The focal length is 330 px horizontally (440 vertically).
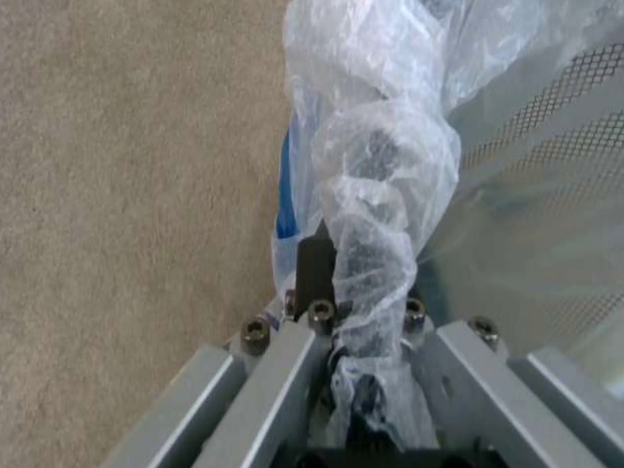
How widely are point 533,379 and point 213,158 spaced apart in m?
0.368

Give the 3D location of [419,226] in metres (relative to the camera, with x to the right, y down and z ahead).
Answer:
(0.035, -0.002, 0.107)

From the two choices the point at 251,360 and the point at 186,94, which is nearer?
the point at 251,360

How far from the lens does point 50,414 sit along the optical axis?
32.6cm

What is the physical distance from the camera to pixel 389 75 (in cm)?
10.5

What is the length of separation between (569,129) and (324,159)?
0.170 m

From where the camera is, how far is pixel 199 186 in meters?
0.384

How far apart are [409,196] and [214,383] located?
69 millimetres

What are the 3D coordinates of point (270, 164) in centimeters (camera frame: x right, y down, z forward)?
(-5.1, -6.5, 41.6)

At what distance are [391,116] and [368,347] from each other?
5.3cm

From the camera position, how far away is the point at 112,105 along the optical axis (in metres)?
0.362

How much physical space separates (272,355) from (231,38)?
1.298 ft

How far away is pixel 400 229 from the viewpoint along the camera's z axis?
103 millimetres

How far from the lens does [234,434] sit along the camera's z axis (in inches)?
2.57

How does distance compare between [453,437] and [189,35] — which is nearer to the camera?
[453,437]

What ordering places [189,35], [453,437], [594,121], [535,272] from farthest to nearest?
1. [189,35]
2. [535,272]
3. [594,121]
4. [453,437]

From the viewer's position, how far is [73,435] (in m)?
0.331

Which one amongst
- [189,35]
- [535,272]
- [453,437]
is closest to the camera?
[453,437]

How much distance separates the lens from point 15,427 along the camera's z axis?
0.317 meters

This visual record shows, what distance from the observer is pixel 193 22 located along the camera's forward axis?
398 mm

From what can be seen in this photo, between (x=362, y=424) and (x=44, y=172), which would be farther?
(x=44, y=172)

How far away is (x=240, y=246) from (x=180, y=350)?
4.28 inches

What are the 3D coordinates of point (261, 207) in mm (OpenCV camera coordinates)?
(-61, -24, 407)
